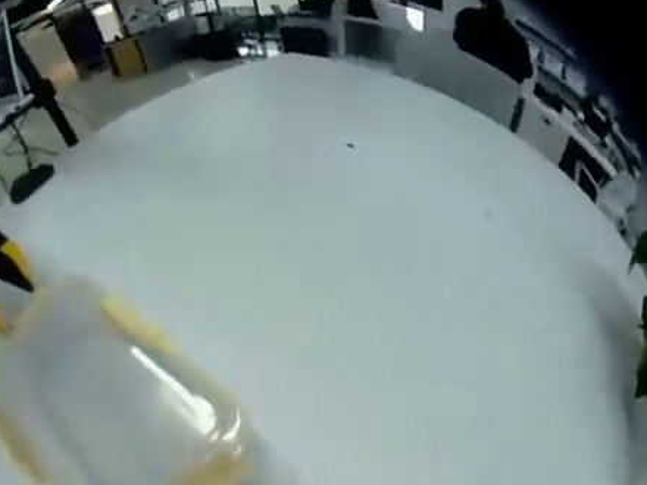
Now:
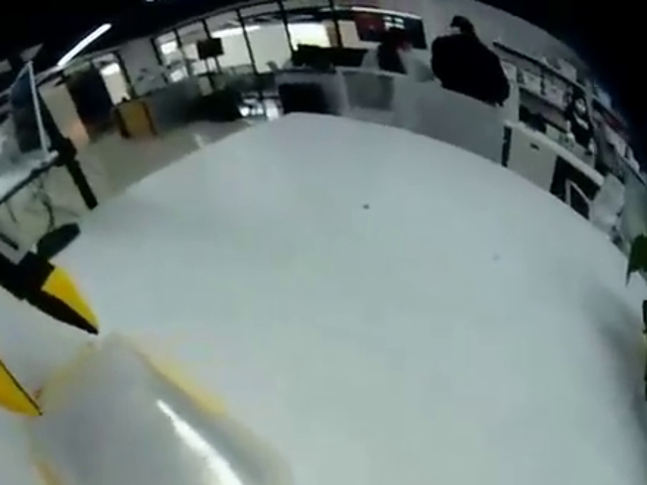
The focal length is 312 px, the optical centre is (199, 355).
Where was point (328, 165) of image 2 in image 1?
[319, 108]
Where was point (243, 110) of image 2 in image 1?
[242, 50]
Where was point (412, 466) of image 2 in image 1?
[376, 430]
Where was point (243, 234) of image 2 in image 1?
[220, 174]
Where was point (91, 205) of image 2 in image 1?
[71, 142]
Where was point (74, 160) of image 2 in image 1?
[53, 100]
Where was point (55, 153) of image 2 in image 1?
[30, 96]
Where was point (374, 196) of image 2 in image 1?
[365, 143]
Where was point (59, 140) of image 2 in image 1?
[38, 82]
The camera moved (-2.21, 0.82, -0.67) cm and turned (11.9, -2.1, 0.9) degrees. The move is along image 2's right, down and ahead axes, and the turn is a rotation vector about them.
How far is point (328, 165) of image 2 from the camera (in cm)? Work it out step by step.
Same point in image 1: (319, 108)
Lens distortion: too large to triangulate
Depth by eye ≈ 47.9 cm
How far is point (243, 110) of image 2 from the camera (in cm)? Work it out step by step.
Same point in image 1: (242, 50)
Lens distortion: too large to triangulate
Depth by eye ≈ 368.5 cm
